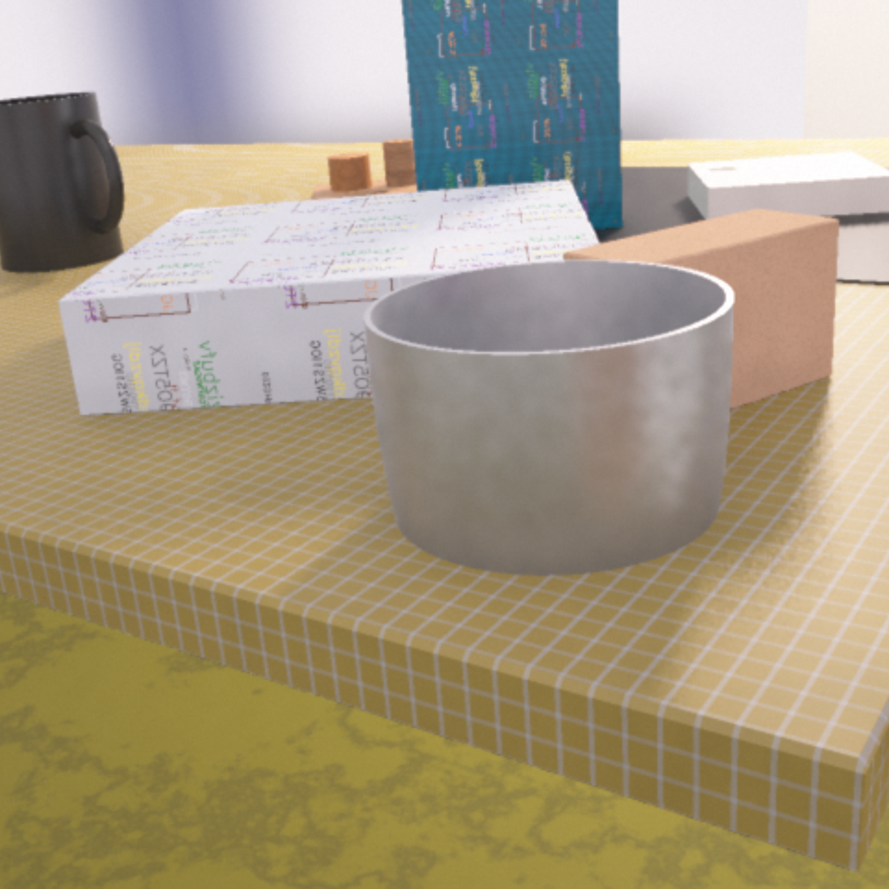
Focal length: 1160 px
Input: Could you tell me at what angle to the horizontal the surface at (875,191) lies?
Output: 90°
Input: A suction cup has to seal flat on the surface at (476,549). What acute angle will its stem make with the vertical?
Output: 83°
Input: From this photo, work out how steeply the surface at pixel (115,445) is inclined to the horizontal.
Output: 0°
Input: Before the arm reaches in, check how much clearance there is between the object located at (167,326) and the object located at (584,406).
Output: 0.058 m
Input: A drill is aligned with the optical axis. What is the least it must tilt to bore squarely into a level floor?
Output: 69°
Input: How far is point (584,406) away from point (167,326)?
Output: 0.224 m
